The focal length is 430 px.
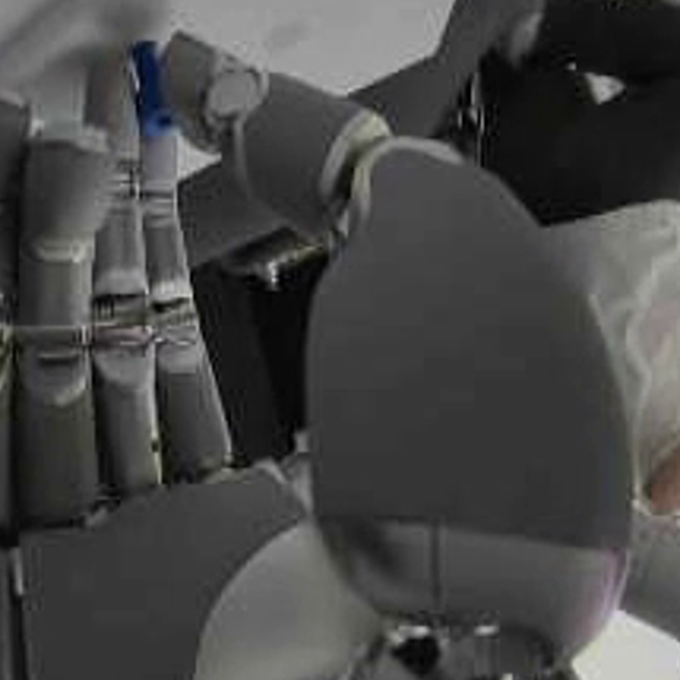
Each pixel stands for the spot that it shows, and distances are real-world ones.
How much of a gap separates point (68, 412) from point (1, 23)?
0.078 metres

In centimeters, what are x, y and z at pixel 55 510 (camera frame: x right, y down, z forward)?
(-5.6, 3.1, 7.3)

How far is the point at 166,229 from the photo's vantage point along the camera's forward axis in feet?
0.371

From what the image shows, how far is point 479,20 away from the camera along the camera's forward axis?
21.4 centimetres

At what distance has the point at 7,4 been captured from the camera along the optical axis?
0.204 feet

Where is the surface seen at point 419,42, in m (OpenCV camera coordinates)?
(0.048, -0.124, 0.204)

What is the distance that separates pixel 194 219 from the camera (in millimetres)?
357

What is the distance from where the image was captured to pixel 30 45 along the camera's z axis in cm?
7.7

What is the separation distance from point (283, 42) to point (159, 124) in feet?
0.197

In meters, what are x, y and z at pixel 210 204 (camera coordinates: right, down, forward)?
(-0.107, -0.090, 0.333)

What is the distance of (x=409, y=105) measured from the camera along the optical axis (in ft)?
1.037

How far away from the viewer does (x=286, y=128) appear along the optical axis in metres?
0.081

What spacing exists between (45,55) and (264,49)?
7.8 centimetres

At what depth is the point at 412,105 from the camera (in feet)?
1.051

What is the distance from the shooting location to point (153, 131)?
107 mm
